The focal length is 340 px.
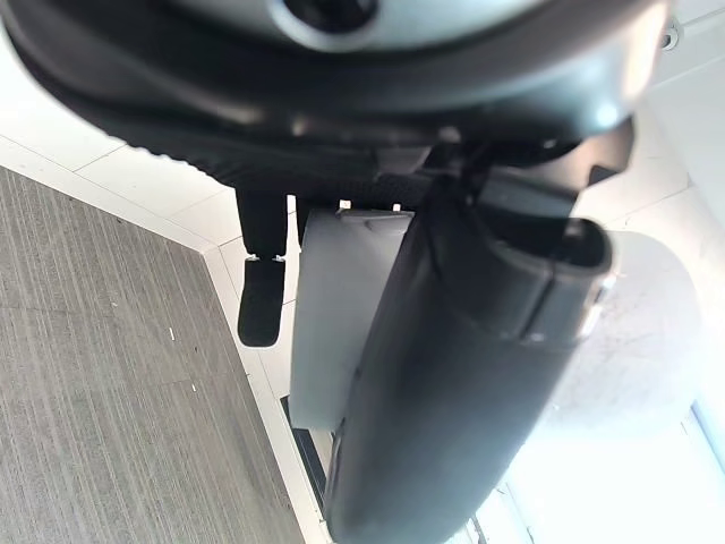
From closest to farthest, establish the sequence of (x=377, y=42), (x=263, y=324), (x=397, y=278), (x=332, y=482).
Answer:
(x=377, y=42)
(x=397, y=278)
(x=332, y=482)
(x=263, y=324)

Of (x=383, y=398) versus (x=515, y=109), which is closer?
(x=515, y=109)

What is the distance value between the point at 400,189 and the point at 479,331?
5.0cm

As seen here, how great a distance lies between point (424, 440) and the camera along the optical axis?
0.07 m

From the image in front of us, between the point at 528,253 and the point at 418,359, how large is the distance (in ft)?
0.08

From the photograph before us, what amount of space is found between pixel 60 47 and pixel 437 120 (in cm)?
4.8

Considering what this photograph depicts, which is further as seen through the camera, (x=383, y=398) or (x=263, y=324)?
(x=263, y=324)

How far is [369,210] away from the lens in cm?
10.4

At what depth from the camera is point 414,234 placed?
6.1 centimetres

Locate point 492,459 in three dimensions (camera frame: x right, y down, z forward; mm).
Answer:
(22, 33, 66)

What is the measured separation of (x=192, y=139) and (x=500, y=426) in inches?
2.70

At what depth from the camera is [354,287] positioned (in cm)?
9.1

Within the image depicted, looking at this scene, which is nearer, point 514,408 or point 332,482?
point 514,408

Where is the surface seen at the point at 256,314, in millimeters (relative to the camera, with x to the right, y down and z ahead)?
(-53, 13, 150)

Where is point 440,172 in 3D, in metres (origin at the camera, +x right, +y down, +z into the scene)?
(0.010, -0.019, 0.057)

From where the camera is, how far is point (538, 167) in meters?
0.05

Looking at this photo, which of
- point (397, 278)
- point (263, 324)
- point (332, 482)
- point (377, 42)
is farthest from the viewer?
point (263, 324)

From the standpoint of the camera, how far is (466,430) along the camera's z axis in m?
0.06

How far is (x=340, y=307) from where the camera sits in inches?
3.55

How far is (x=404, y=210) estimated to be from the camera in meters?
0.11

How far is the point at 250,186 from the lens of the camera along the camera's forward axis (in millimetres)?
88

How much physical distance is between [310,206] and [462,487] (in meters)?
0.09
